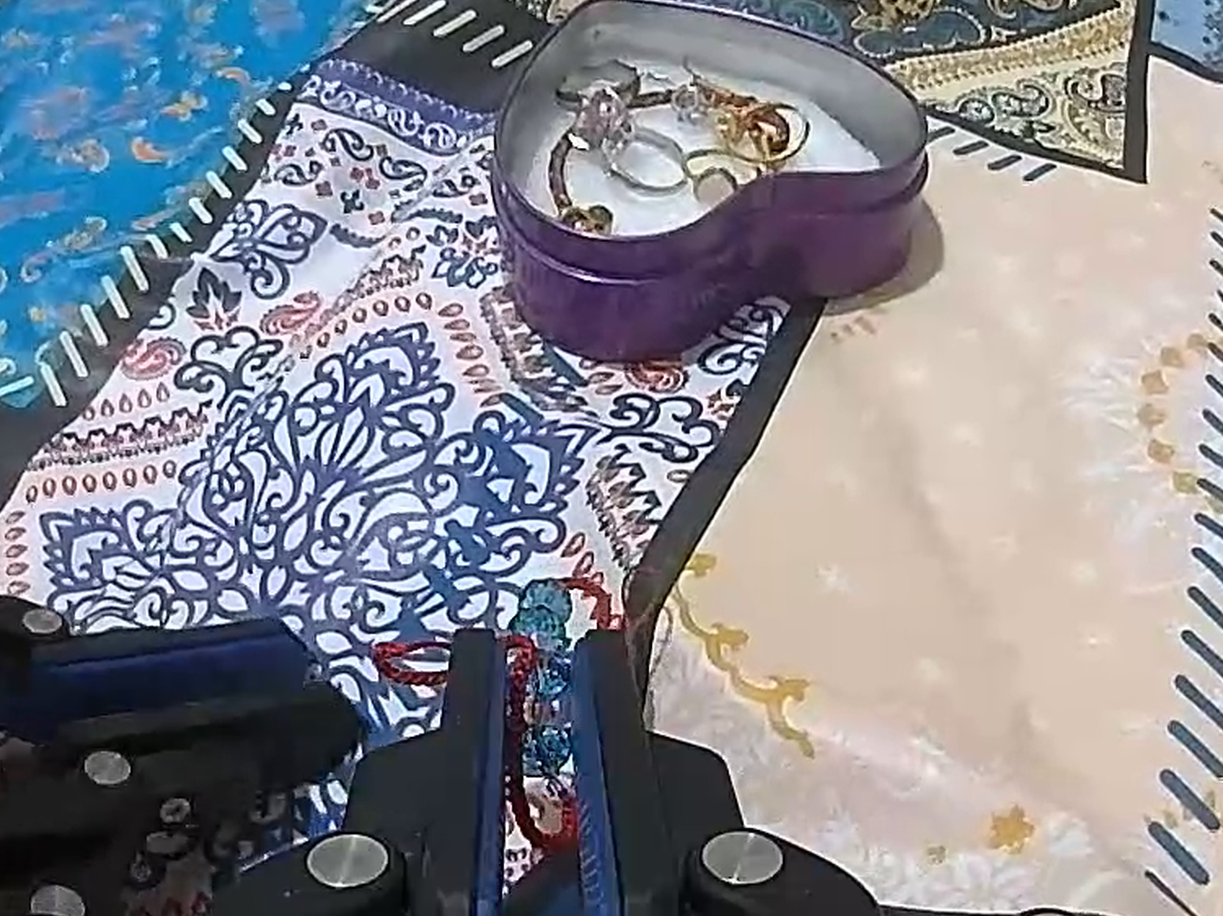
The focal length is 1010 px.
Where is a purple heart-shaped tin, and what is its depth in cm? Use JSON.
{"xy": [799, 232], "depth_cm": 20.8}
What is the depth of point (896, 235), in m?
0.212
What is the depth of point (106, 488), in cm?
22.8
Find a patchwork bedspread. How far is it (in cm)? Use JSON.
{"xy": [1199, 563], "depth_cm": 16.4}
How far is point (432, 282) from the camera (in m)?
0.236
